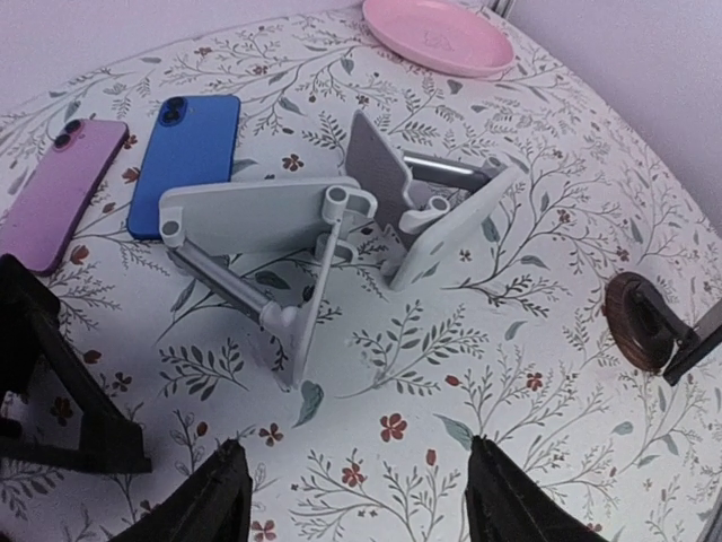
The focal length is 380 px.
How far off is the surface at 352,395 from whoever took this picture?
about 21.1 centimetres

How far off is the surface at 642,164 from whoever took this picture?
about 40.5 centimetres

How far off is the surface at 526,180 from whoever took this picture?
about 32.8 centimetres

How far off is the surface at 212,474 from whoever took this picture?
about 7.3 centimetres

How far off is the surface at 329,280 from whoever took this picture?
about 24.3 centimetres

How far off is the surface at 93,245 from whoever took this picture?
about 22.2 centimetres

